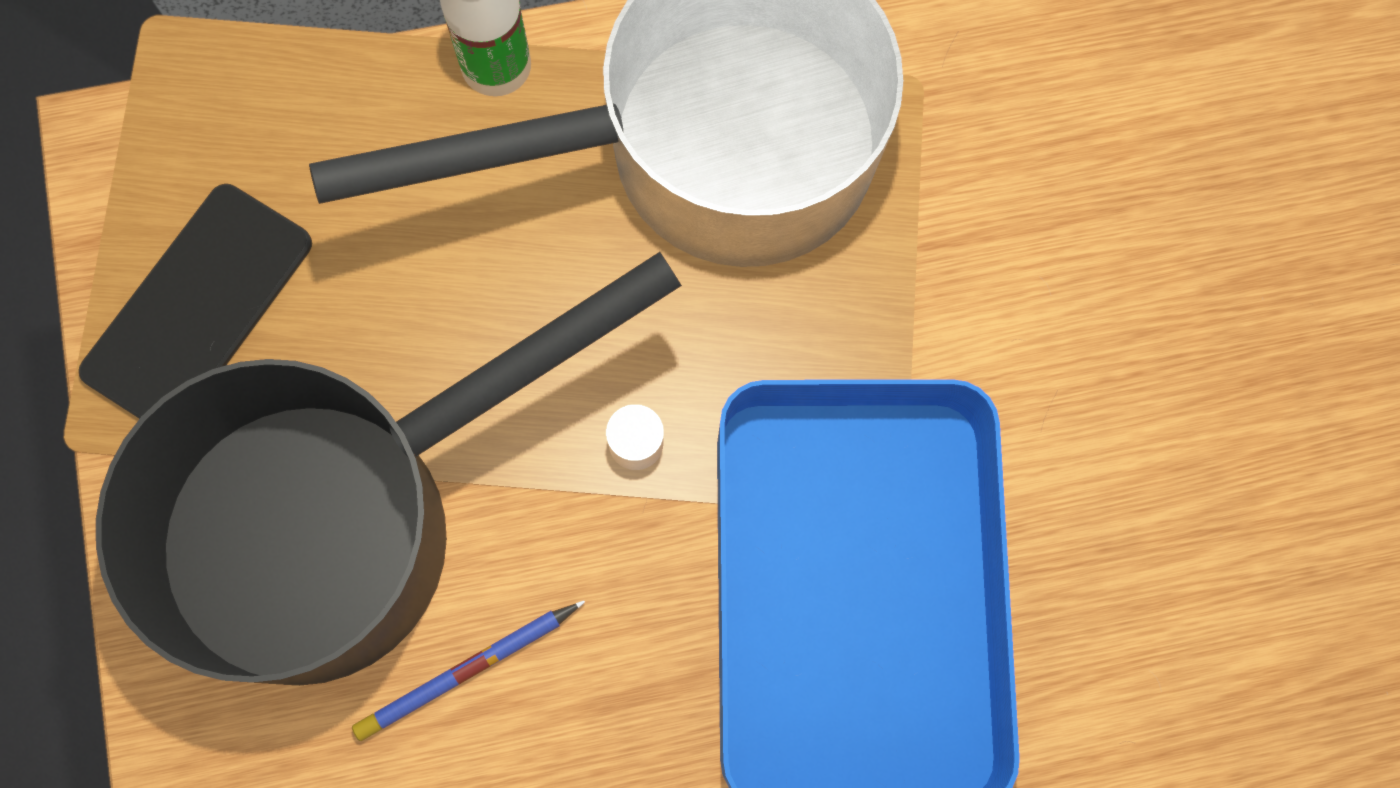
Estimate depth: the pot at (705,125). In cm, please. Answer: Around 90.8 centimetres
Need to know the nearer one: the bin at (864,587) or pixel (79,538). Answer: The bin at (864,587)
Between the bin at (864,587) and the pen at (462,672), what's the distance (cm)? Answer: Around 23.6 centimetres
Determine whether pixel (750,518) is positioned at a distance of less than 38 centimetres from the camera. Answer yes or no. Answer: No
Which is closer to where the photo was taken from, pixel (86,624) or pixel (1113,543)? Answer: Pixel (1113,543)
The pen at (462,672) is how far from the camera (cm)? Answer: Around 81.9 centimetres
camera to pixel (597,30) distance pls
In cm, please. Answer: Around 92.8 centimetres
